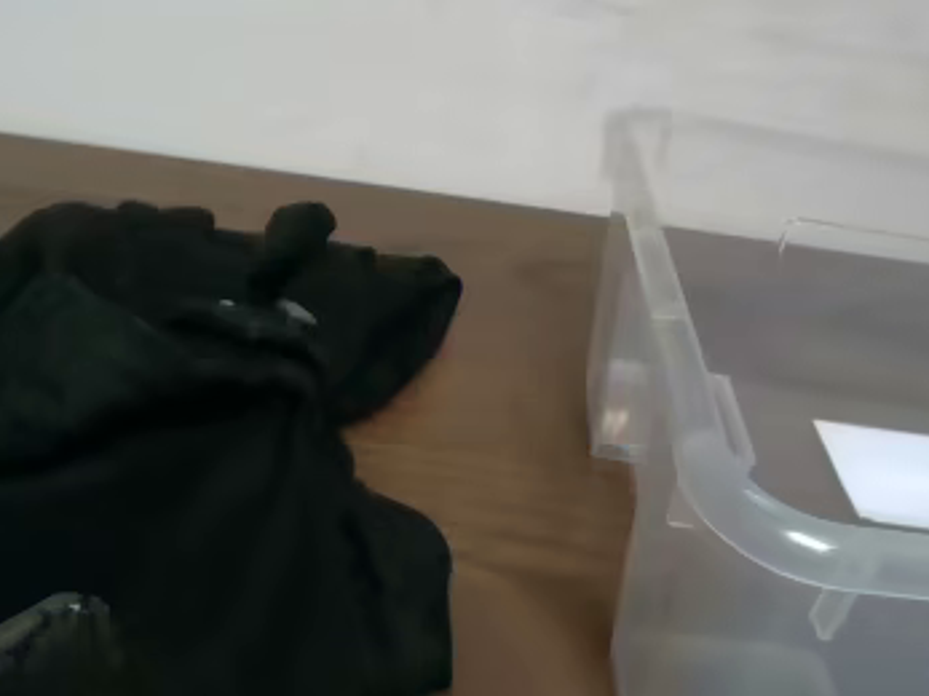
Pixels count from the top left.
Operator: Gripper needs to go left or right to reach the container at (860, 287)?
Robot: Right.
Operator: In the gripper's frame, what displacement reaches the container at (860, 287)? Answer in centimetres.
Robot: Right 17.5 cm, down 9.9 cm, forward 32.4 cm.
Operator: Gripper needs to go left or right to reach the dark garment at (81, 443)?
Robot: Left.
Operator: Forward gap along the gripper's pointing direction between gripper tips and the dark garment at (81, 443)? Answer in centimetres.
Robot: 15.3 cm.
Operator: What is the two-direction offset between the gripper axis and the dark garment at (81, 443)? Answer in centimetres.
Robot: Left 13.1 cm, down 7.7 cm.
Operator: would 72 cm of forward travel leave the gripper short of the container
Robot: No.
